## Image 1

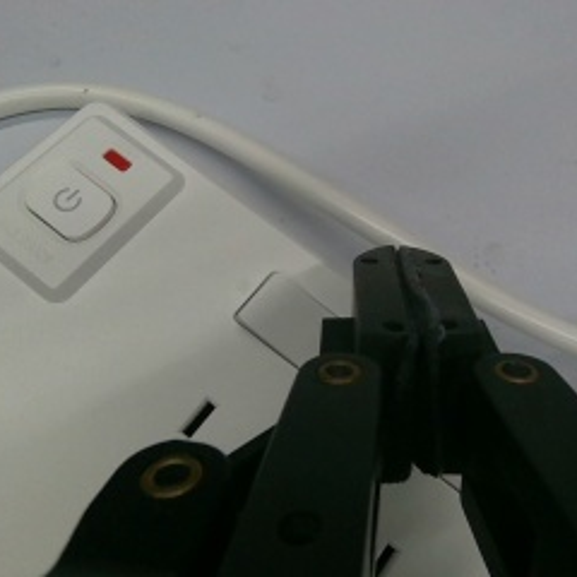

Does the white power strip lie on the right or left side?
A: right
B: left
B
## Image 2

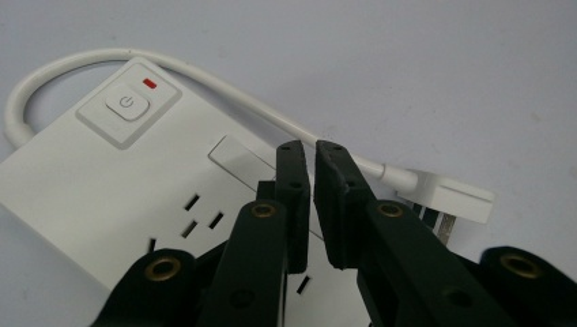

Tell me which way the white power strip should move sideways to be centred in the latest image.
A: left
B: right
B
